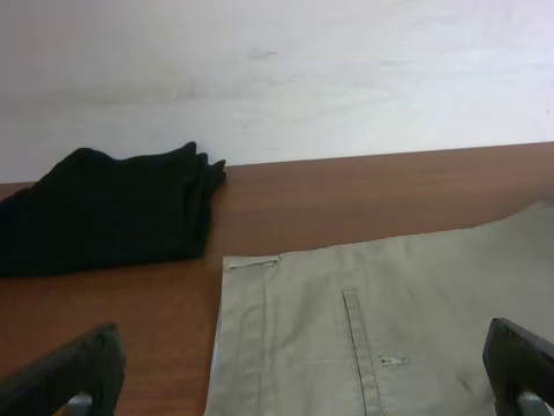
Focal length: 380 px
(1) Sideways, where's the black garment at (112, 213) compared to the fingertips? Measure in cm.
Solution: 24.6 centimetres left, roughly.
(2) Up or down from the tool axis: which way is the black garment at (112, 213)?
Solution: The gripper should go down.
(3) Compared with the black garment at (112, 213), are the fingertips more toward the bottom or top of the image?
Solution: The fingertips are nearer the bottom of the image than the black garment at (112, 213).
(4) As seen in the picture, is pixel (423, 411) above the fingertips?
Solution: No.
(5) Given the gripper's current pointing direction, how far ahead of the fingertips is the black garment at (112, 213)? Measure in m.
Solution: Estimated 0.348 metres.
